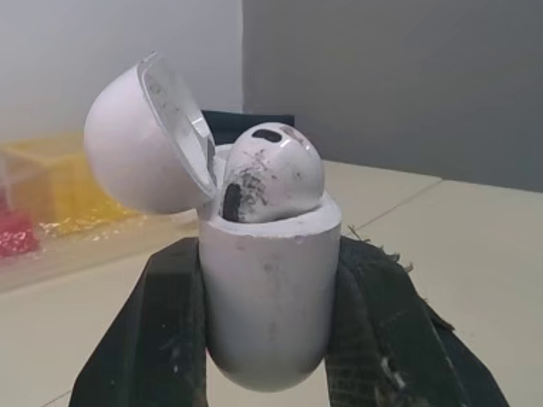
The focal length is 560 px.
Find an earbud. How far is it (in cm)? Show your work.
Location: (273, 171)
Edges: (225, 172), (323, 172)
Size in pixels = 323 − 225 = 98 px
Actual size ≈ 1.4 cm
Depth = focal length × actual size / size in pixels = 560 × 1.4 / 98 = 8.0 cm
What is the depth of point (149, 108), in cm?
7.1
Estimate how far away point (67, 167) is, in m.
0.522
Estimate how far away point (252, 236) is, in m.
0.071
